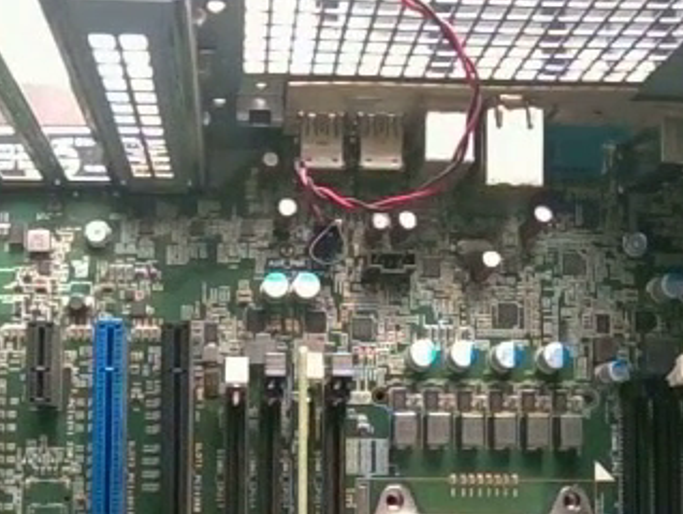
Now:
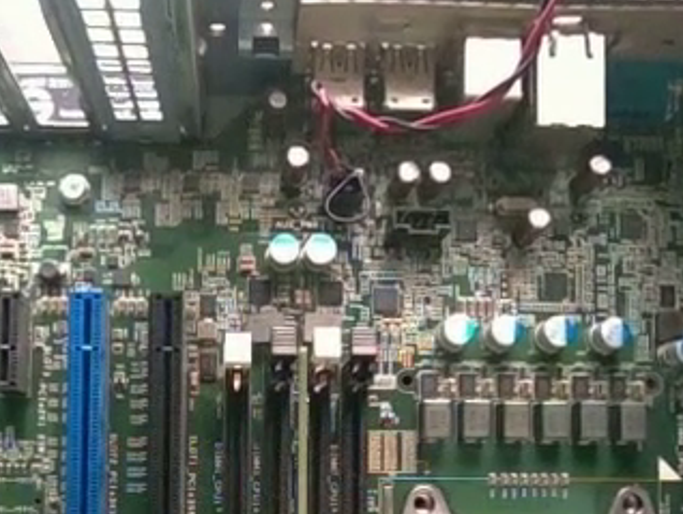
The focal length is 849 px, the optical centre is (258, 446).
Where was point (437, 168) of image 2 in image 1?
[405, 217]
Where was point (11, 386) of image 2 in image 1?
[46, 401]
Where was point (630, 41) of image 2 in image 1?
[566, 112]
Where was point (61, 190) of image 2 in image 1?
[86, 234]
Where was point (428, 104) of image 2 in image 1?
[397, 163]
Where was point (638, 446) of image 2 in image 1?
[577, 451]
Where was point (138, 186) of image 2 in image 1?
[152, 230]
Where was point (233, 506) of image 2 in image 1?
[232, 502]
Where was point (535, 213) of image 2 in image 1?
[488, 255]
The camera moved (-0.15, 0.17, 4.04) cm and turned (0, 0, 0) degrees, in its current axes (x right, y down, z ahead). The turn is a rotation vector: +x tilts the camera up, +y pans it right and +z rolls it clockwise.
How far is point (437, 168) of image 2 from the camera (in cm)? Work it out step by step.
Match in image 1: (405, 217)
Lens distortion: small
With the camera's turn undone = (405, 217) rotated by (0, 0, 0) degrees = (405, 217)
Disparity in y = 217 − 168 = 49 px
Pixels from centre = 217 − 446 = -229 px
Depth = (focal length × move down − pixels from centre × move ahead) ÷ disparity = (849 × 0.17 − (-229) × 4.04) ÷ 49 = (144.33 − (-925.16)) ÷ 49 = 1069.49 ÷ 49 = 21.8 cm
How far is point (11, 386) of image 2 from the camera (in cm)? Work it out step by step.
Match in image 1: (46, 401)
Lens distortion: small
With the camera's turn undone = (46, 401) rotated by (0, 0, 0) degrees = (46, 401)
Disparity in x = 46 − 11 = 35 px
Pixels from centre = 46 − 258 = -212 px
Depth = (focal length × move right − pixels from centre × move ahead) ÷ disparity = (849 × (-0.15) − (-212) × 4.04) ÷ 35 = (-127.35 − (-856.48)) ÷ 35 = 729.13 ÷ 35 = 20.8 cm
